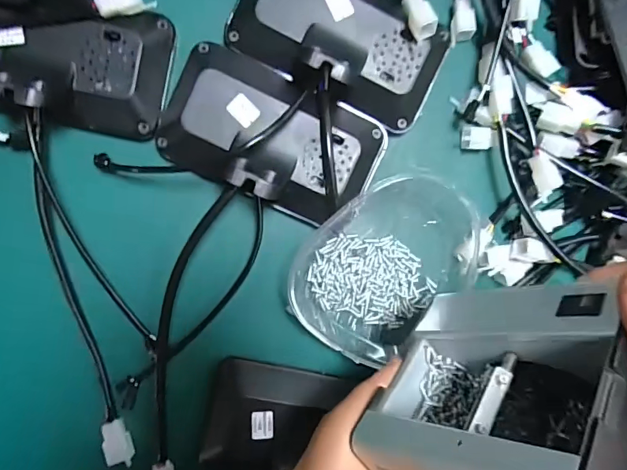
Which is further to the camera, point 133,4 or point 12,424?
point 12,424

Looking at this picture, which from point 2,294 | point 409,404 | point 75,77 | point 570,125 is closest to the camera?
point 409,404

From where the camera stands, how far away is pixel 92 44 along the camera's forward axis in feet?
1.009

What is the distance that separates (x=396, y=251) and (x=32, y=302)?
424 mm

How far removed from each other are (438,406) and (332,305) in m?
0.107

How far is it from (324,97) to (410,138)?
0.084 meters

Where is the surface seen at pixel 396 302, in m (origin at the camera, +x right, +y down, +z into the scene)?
(0.067, 0.054, 0.361)

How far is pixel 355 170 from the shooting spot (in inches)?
13.28

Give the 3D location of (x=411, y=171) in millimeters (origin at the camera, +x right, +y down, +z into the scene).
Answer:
(80, -51, 365)

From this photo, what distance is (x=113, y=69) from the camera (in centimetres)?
31.2

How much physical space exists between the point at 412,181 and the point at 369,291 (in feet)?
0.315

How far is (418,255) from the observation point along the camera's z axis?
363 millimetres

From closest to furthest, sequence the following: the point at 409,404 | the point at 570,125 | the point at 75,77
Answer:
the point at 409,404, the point at 75,77, the point at 570,125

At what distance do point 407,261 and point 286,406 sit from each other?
14.6cm

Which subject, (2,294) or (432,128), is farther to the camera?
(2,294)

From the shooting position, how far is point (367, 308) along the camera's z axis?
35.6cm

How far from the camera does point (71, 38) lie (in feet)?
1.007

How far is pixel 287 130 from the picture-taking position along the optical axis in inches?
12.83

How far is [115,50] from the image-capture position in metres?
0.310

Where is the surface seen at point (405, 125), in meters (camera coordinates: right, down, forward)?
(0.072, -0.086, 0.353)

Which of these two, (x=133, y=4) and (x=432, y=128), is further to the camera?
(x=432, y=128)

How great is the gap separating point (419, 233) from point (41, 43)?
0.305m

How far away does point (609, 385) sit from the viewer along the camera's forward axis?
7.27 inches
